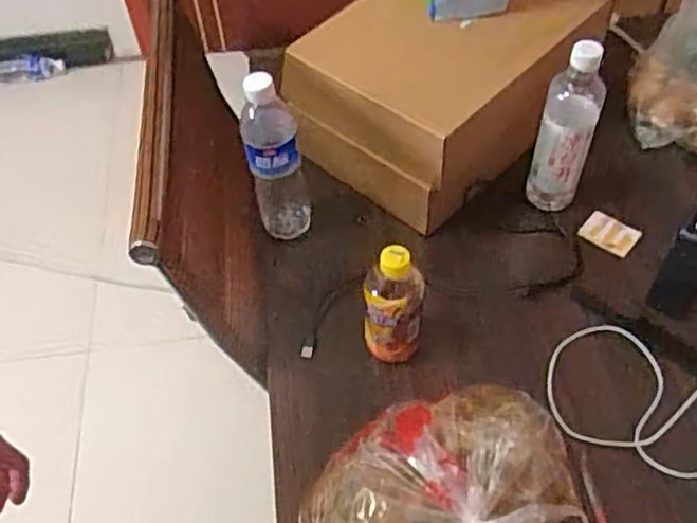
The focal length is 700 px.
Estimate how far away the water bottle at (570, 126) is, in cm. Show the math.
Opposite edges: (592, 39), (544, 212)
Actual size ≈ 21.8 cm
Size in pixels = √((592 − 544)² + (212 − 39)²) = 180 px
Distance from the camera = focal length × actual size ÷ size in pixels = 700 × 21.8 ÷ 180 = 84.8 cm
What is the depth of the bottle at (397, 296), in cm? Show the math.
Opposite edges: (401, 244), (384, 363)
Actual size ≈ 13.1 cm
Size in pixels = √((401 − 384)² + (363 − 244)²) = 120 px
Distance from the camera = focal length × actual size ÷ size in pixels = 700 × 13.1 ÷ 120 = 76.4 cm
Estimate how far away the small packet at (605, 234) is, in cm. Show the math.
Opposite edges: (584, 221), (634, 246)
Actual size ≈ 7.2 cm
Size in pixels = √((634 − 584)² + (246 − 221)²) = 56 px
Distance from the camera = focal length × actual size ÷ size in pixels = 700 × 7.2 ÷ 56 = 90.0 cm
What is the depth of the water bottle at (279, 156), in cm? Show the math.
Opposite edges: (255, 71), (296, 239)
Actual size ≈ 20.9 cm
Size in pixels = √((296 − 255)² + (239 − 71)²) = 173 px
Distance from the camera = focal length × actual size ÷ size in pixels = 700 × 20.9 ÷ 173 = 84.6 cm
